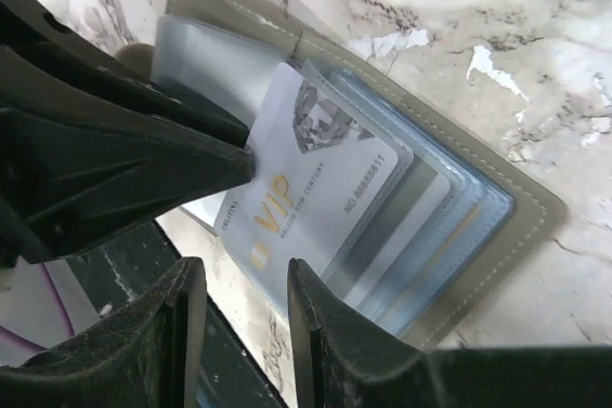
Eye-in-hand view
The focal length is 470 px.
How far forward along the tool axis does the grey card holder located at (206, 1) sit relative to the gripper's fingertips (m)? 0.115 meters
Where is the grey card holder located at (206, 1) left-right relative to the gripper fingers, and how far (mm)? left 18 millimeters
